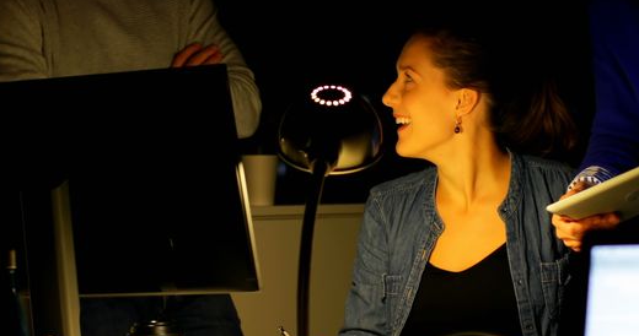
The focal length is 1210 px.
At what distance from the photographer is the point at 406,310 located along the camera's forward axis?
8.31 ft

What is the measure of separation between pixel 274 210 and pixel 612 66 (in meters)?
1.21

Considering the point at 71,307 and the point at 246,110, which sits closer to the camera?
the point at 71,307

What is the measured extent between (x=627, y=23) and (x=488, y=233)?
1.76 ft

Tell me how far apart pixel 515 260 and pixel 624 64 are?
465 mm

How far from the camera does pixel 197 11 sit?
3277mm

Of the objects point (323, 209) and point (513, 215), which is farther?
point (323, 209)

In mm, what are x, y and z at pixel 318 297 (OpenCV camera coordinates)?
(-1, 376, 3509)

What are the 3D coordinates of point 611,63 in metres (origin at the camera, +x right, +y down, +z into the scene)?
(0.61, -0.22, 2.49)

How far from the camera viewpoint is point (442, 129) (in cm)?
272

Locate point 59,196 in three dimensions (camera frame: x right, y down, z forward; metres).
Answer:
(-0.32, 0.04, 1.51)

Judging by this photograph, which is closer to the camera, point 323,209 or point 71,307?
point 71,307

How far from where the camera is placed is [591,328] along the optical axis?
3.38 ft

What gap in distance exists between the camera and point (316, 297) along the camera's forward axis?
3.51m

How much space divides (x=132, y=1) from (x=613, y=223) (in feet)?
5.16

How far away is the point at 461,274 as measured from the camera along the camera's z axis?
99.7 inches

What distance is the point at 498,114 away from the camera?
276cm

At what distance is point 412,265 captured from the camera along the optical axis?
256 cm

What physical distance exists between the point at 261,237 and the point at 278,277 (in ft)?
0.42

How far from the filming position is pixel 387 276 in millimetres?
2590

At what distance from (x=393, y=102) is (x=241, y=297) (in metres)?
0.90

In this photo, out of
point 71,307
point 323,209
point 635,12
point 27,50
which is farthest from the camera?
point 323,209

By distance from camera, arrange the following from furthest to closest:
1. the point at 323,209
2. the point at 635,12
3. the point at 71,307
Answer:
the point at 323,209
the point at 635,12
the point at 71,307
